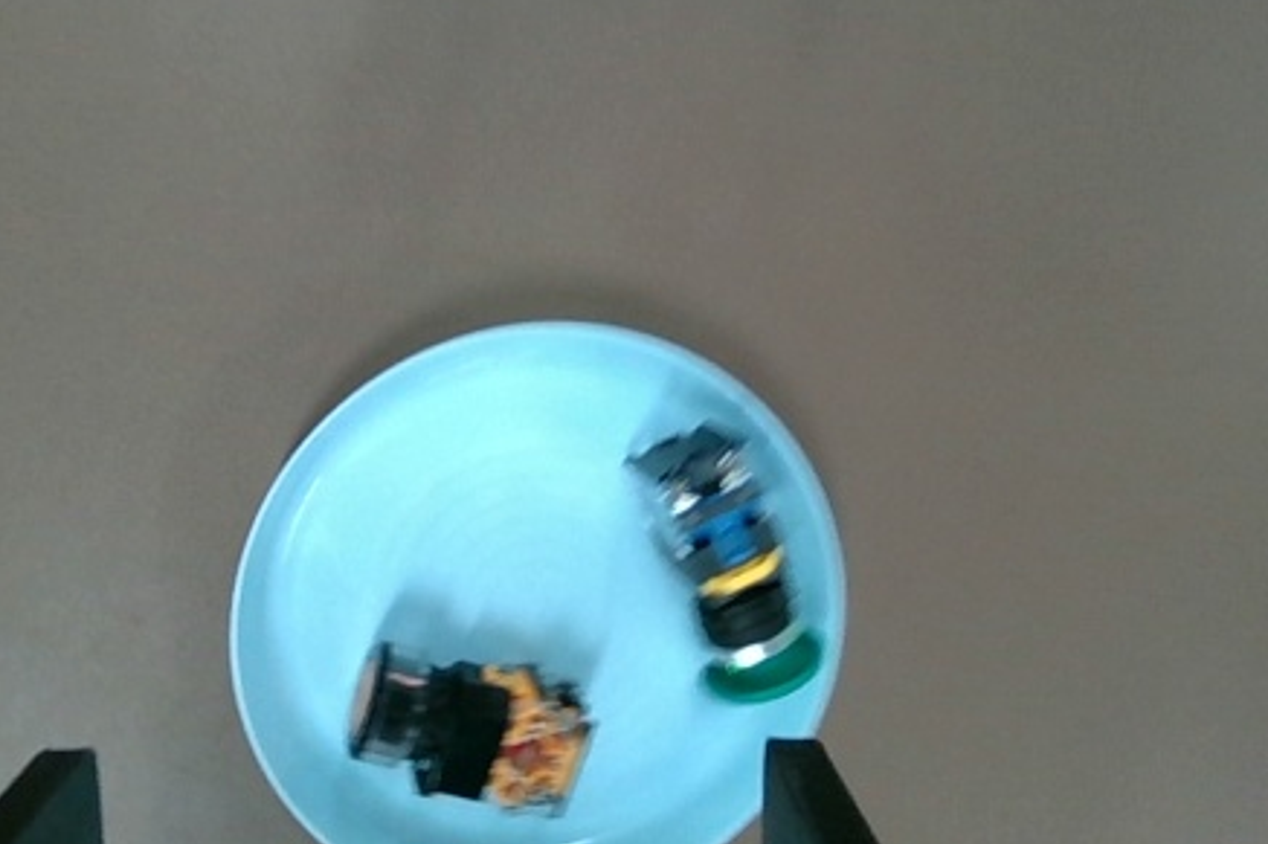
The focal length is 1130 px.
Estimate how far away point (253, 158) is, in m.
0.33
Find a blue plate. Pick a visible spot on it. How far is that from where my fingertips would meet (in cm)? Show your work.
Where the fingertips would meet: at (437, 771), depth ≈ 16.4 cm
Blue plate: at (457, 520), depth ≈ 34.5 cm
Forward = object depth − fingertip depth = 34.5 − 16.4 = 18.1 cm
Right of the fingertips ≈ -0.5 cm
Down from the fingertips ≈ -0.9 cm
Straight-line distance = √(forward² + right² + down²) = √(18.1² + (-0.5)² + (-0.9)²) = 18.1 cm
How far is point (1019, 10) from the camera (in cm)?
34.9
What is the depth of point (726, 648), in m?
0.33
